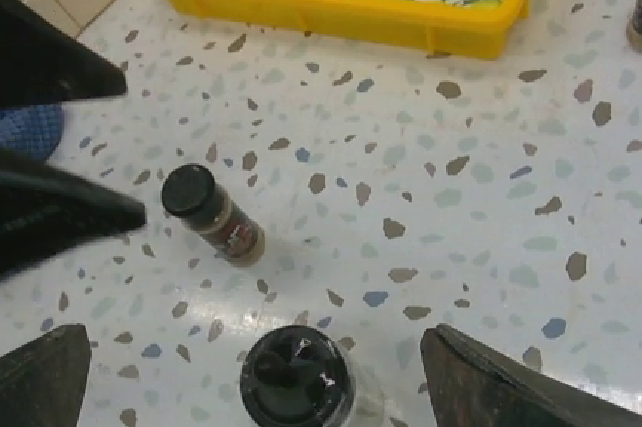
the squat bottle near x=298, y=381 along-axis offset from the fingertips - 3 inches.
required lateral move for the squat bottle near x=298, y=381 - Right.
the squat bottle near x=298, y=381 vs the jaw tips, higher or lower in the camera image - Lower.
